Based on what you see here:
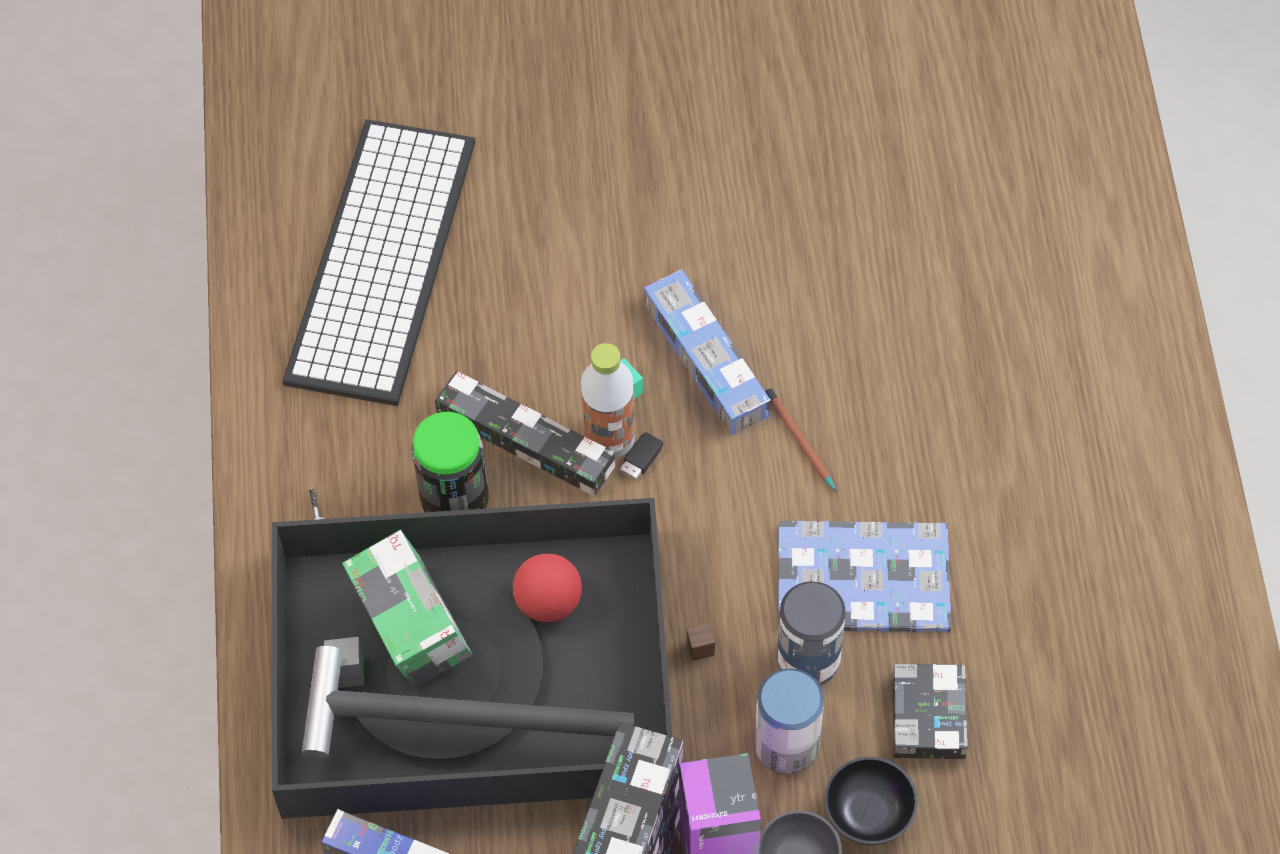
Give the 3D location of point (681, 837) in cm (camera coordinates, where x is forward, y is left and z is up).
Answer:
(283.3, -4.1, -40.9)

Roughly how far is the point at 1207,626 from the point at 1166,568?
7.7 centimetres

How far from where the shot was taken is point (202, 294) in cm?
420.0

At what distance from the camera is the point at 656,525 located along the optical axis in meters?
2.95

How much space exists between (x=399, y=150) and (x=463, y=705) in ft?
2.39

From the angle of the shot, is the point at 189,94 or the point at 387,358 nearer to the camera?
the point at 387,358

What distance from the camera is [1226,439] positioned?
3.08 m

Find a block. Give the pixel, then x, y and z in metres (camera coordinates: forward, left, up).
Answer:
[349, 661], at (2.901, 0.296, -0.239)

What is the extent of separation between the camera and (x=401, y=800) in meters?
2.86

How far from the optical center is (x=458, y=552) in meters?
3.02

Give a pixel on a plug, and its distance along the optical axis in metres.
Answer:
[641, 455], 3.065 metres

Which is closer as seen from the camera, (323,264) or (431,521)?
(431,521)

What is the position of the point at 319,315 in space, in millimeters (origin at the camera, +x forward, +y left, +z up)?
(3154, 356, 124)

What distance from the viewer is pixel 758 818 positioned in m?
2.67

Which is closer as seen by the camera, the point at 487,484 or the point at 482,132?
the point at 487,484

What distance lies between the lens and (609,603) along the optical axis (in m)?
2.99

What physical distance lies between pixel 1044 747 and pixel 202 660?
142.7cm

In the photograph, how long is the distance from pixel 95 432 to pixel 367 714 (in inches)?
53.56

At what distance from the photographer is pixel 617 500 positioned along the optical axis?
2.97m
